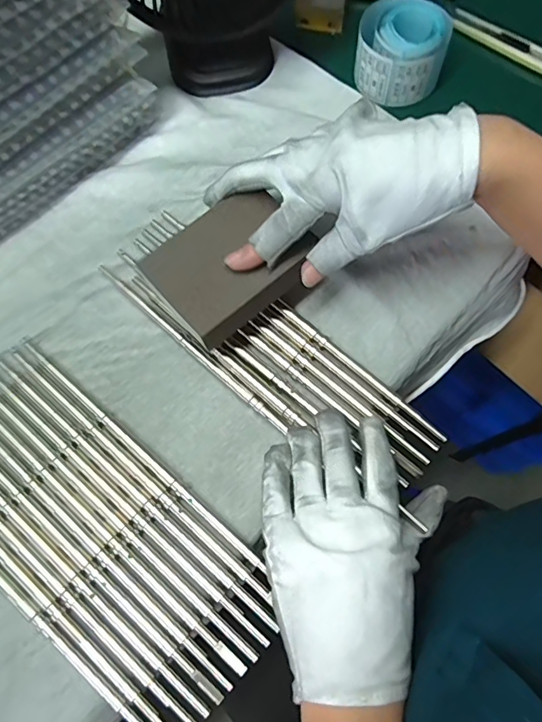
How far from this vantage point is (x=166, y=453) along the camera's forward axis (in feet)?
1.022

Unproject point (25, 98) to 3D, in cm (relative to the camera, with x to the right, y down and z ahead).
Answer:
(-15.3, -16.3, 31.2)

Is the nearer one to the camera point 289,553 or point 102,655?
point 289,553

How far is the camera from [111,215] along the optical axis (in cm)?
37.7

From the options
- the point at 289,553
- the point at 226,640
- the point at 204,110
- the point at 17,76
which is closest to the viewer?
the point at 289,553

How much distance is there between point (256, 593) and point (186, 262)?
0.681 feet

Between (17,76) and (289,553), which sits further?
(17,76)

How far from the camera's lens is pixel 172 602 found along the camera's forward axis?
27.5cm

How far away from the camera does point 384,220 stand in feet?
0.866

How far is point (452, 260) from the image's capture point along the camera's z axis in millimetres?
349

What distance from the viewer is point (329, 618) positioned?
22.7 centimetres

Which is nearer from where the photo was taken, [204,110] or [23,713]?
[23,713]

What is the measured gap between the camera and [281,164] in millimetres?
287

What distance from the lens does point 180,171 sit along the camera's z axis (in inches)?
14.96

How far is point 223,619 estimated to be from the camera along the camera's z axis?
0.270m

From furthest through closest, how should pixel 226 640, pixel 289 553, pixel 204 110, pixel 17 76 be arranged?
1. pixel 204 110
2. pixel 17 76
3. pixel 226 640
4. pixel 289 553

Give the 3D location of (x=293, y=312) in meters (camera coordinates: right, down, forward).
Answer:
(0.016, -0.033, 0.334)

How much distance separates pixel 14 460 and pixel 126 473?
0.076 m

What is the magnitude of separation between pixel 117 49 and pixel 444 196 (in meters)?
0.238

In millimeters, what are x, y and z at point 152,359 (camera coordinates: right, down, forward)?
(-83, 0, 335)

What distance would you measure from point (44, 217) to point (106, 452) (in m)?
0.200

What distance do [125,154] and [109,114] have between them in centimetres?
4.1

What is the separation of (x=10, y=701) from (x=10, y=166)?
340mm
